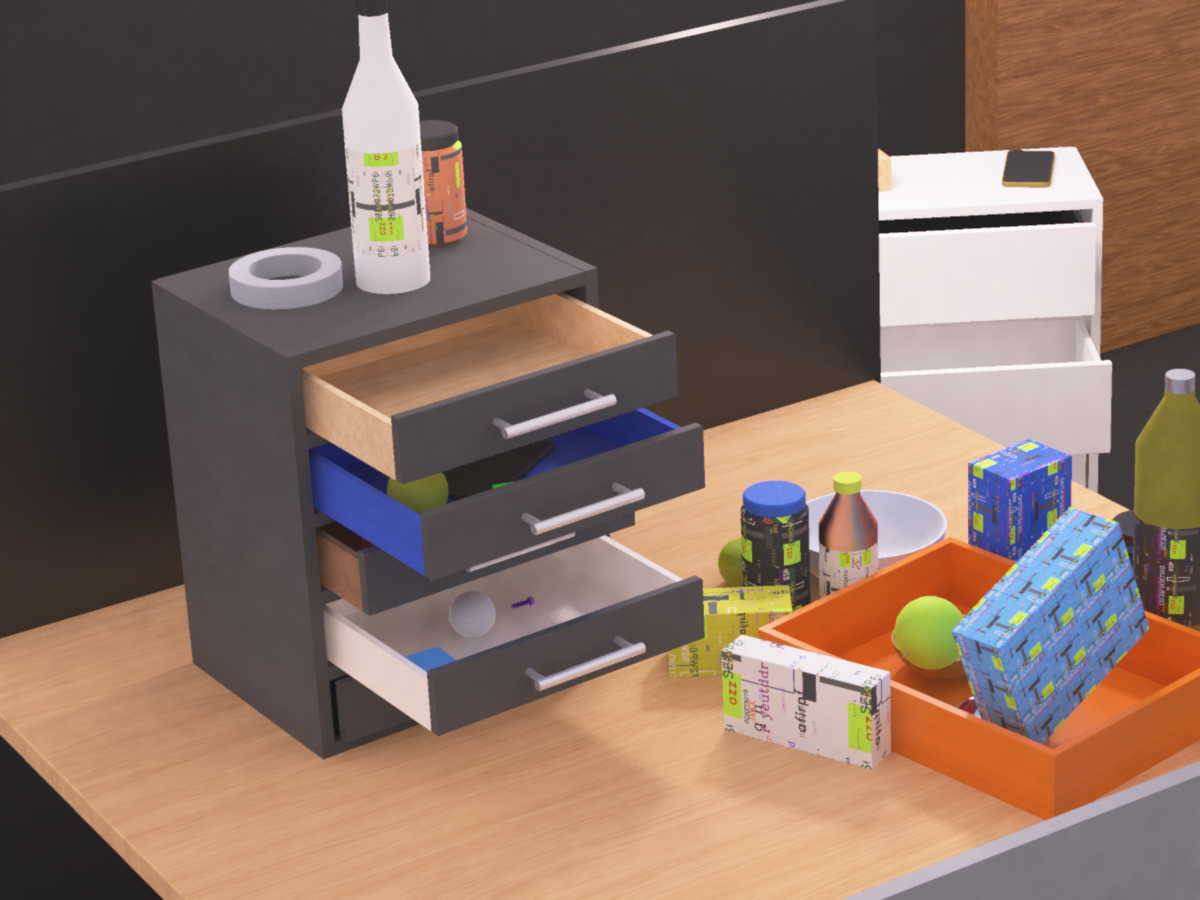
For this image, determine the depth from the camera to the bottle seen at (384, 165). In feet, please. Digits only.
10.6

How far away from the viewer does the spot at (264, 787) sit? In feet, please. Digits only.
10.7

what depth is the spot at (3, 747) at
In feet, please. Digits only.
12.0

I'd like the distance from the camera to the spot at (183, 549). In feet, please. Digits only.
11.4

